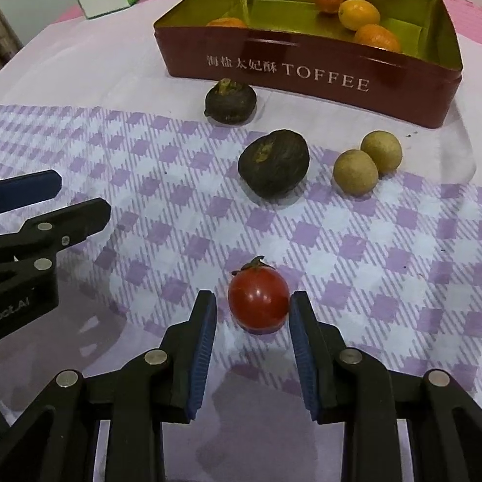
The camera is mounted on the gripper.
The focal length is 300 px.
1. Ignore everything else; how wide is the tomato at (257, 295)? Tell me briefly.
2.6 centimeters, roughly.
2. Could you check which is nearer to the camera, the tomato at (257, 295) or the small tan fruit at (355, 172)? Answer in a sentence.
The tomato is nearer.
